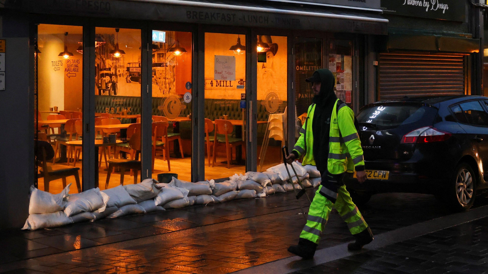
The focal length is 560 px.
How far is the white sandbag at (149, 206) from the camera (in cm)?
807.8
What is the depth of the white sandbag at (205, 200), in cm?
863.3
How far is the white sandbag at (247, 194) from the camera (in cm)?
914.1
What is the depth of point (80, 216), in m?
7.36
